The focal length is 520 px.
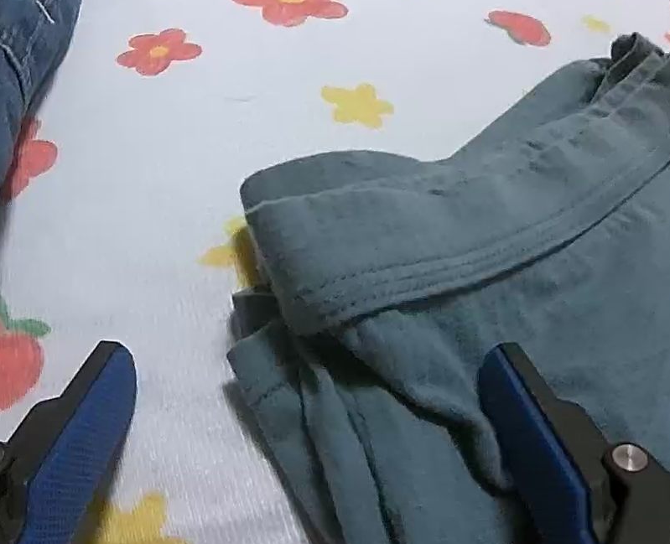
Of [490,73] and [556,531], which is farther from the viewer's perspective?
[490,73]

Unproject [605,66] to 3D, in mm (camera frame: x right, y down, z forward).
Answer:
(117, -84, 188)

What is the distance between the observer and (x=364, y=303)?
10.0cm

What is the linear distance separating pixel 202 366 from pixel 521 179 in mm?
94

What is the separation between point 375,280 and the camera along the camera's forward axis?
0.10m

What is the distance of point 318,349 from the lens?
10.6 cm

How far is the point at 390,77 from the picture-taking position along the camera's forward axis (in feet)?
0.62

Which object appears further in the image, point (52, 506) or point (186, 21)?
point (186, 21)

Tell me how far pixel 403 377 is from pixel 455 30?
0.586 feet

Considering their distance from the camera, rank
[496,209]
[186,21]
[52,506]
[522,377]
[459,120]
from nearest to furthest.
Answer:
1. [52,506]
2. [522,377]
3. [496,209]
4. [459,120]
5. [186,21]

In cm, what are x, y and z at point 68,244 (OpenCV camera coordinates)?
(-7.5, -0.7, 13.3)

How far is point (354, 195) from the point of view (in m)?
0.11

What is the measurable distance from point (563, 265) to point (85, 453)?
0.12 metres

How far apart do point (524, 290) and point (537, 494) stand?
0.05 meters

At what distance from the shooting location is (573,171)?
13.8 centimetres

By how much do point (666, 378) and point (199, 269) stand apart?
128 mm

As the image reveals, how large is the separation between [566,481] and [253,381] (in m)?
0.07

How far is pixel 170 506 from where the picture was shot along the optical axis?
100 millimetres

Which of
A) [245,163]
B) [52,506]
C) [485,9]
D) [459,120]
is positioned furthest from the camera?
[485,9]

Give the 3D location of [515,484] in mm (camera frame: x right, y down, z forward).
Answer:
(35, 42, 92)

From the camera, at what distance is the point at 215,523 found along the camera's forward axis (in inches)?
3.90

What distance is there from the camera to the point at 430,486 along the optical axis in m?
0.10

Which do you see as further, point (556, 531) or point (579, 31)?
point (579, 31)
